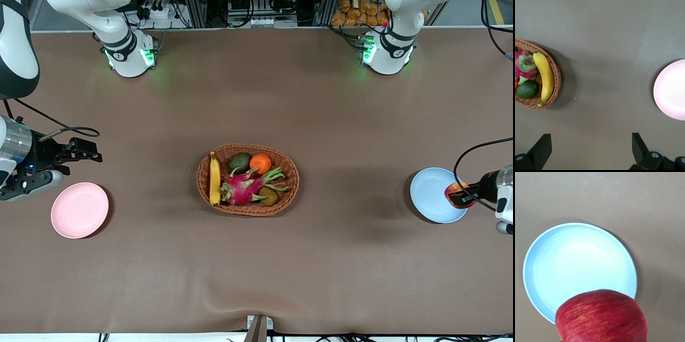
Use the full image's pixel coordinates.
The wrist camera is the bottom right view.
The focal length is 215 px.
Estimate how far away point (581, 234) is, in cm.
35.6
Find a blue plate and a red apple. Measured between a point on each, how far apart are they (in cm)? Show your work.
Blue plate: at (575, 269), depth ≈ 38.2 cm
Red apple: at (603, 340), depth ≈ 12.8 cm
Offset in the image plane ≈ 8.9 cm
Depth offset = 38.2 − 12.8 = 25.4 cm
Total distance = √(offset in the image plane² + depth offset²) = √(8.9² + 25.4²) = 26.9 cm
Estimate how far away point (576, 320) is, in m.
0.136
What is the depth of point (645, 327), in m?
0.148
